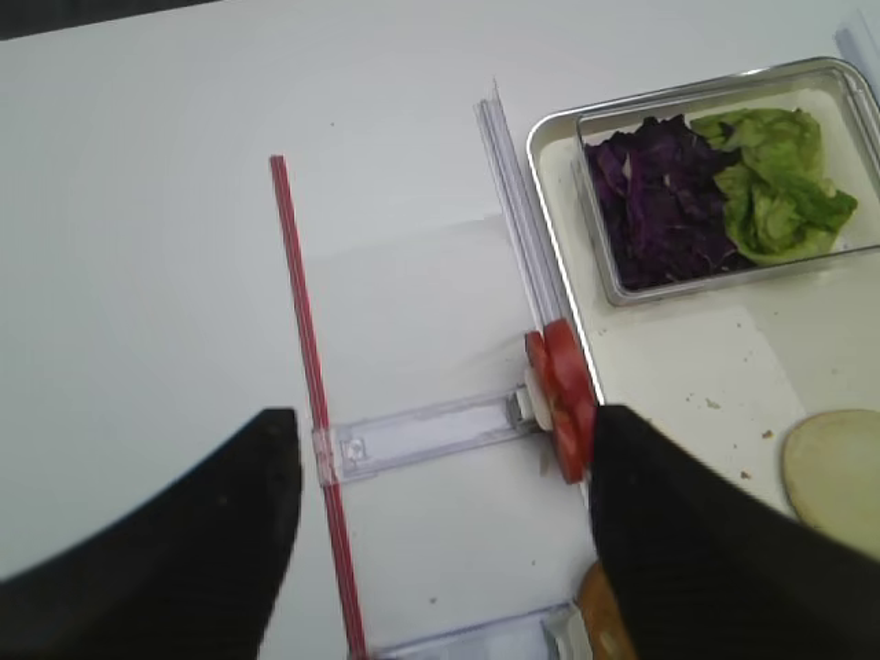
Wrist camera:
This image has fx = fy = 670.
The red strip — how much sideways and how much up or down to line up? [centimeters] Left 6.4 centimetres and down 23.6 centimetres.
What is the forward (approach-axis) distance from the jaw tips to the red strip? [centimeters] Roughly 24.6 centimetres.
